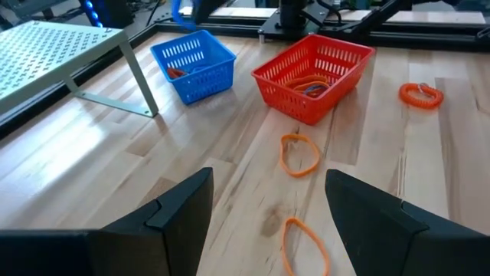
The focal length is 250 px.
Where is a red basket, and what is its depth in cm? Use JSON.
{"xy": [320, 56], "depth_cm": 41.9}
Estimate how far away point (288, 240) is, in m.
0.237
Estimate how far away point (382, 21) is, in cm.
45.2
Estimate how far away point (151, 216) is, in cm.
6.6
